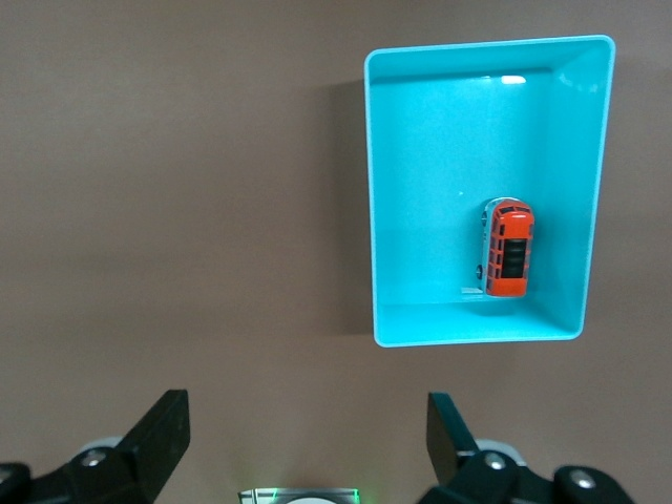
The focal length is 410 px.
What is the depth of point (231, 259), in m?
0.56
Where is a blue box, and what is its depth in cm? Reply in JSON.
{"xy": [475, 123], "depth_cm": 50.3}
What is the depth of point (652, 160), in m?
0.51
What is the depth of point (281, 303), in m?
0.57
